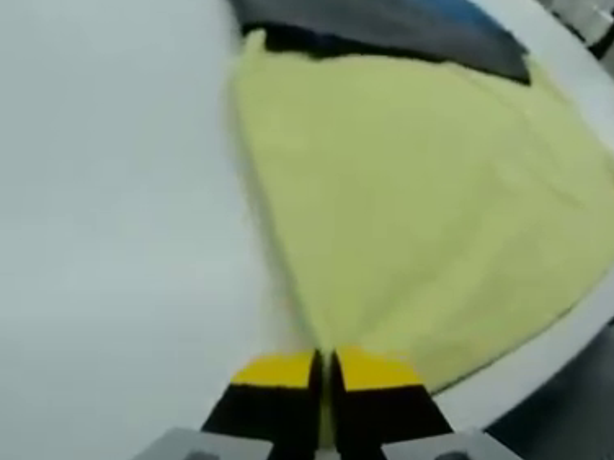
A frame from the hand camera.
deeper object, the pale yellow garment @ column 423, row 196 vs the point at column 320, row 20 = point at column 320, row 20
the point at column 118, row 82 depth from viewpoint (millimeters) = 190
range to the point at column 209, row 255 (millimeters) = 148
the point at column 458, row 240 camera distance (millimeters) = 168
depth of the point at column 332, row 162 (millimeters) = 180
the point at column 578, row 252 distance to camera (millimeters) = 185
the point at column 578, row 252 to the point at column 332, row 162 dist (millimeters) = 181
